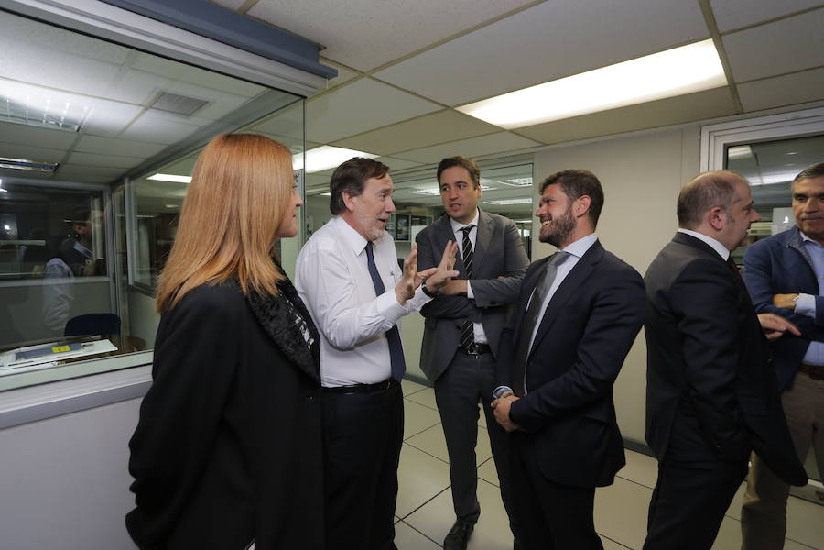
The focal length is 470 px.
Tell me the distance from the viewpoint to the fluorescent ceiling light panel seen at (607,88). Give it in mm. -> The fluorescent ceiling light panel seen at (607,88) sits about 2115mm away.
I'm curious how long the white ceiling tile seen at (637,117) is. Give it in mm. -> 1123mm end to end.
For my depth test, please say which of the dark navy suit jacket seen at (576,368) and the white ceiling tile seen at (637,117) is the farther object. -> The white ceiling tile is more distant.
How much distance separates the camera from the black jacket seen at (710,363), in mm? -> 1365mm or so.
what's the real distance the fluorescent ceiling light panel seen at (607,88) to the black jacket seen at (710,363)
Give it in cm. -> Around 133.4cm, point to point.
